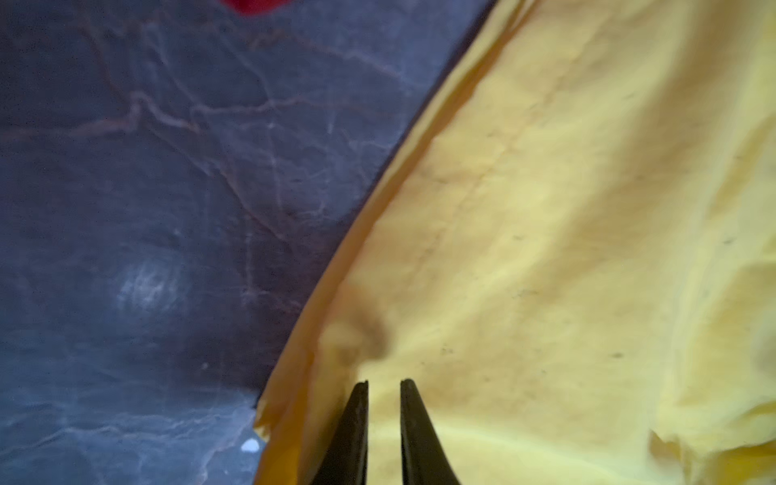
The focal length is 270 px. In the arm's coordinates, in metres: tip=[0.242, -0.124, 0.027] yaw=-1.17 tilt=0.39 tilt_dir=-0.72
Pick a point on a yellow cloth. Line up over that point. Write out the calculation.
Yellow cloth: at (546, 251)
Going straight down, the gripper lands at: (373, 378)
Offset right in the picture ≈ 0.063 m
Offset up in the picture ≈ 0.043 m
Picture right, in the arm's axes = (cos(yaw), sin(yaw)) = (cos(-1.17), sin(-1.17)) = (0.390, -0.921)
Picture up, in the arm's axes = (-sin(yaw), cos(yaw)) = (0.921, 0.390)
Move = offset right × picture right + offset up × picture up = 0.063 × (0.390, -0.921) + 0.043 × (0.921, 0.390) = (0.064, -0.041) m
New position = tip + move = (0.242, -0.124) + (0.064, -0.041) = (0.306, -0.165) m
Distance to move = √(0.064² + (-0.041)²) = 0.076 m
Lined up to begin with (within 0.02 m)? 0.076 ≥ 0.02, so no
